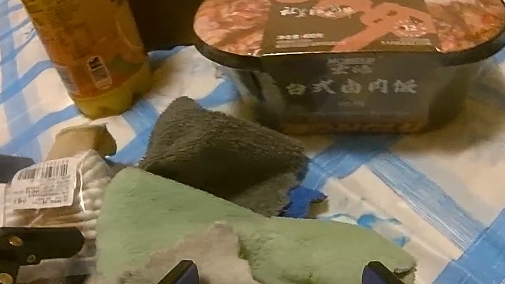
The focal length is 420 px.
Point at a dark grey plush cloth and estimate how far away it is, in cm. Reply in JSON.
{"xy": [220, 146], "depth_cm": 22.6}
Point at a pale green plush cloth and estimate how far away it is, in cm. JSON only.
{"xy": [192, 224], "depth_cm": 19.7}
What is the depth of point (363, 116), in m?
0.269
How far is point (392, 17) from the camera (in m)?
0.232
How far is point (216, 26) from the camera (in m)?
0.253
